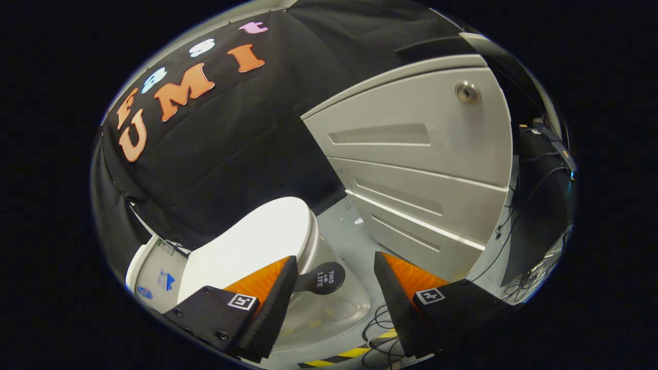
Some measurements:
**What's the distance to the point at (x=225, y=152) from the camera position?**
Looking through the camera, the point at (x=225, y=152) is about 80 cm away.

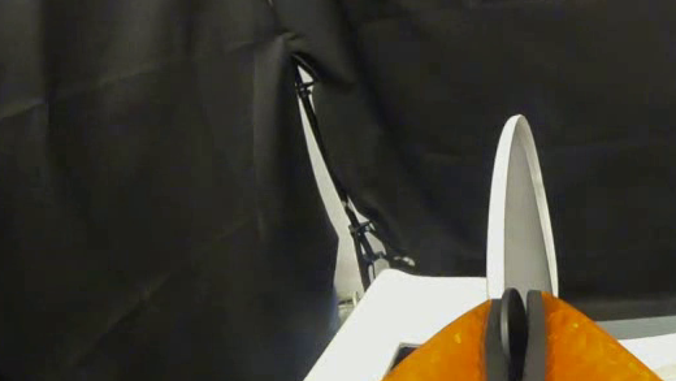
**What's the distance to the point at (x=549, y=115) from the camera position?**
Looking through the camera, the point at (x=549, y=115) is about 91 cm away.

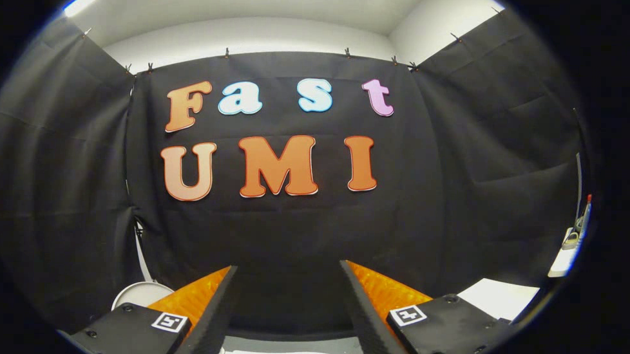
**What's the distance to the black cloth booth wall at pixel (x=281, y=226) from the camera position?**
Looking through the camera, the black cloth booth wall at pixel (x=281, y=226) is about 102 cm away.

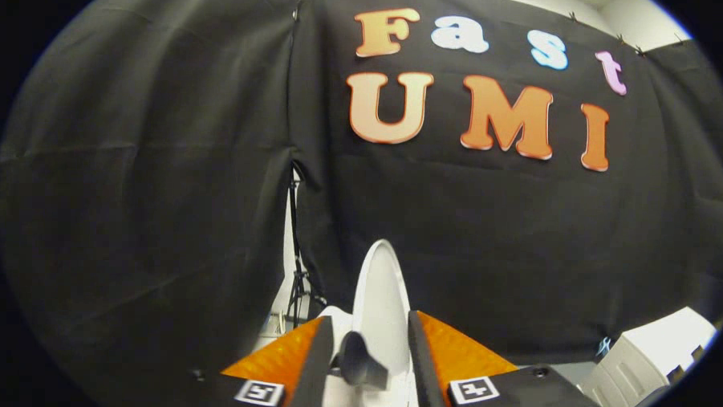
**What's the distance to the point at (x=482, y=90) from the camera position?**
Looking through the camera, the point at (x=482, y=90) is about 89 cm away.

